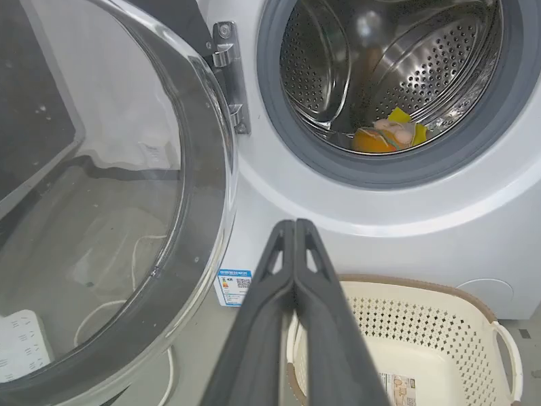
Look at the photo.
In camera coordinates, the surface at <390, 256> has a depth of 54.2 cm.
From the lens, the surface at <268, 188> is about 52.1 cm away.
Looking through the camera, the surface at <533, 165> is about 42.1 cm away.
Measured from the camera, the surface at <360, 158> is 50.9 cm away.
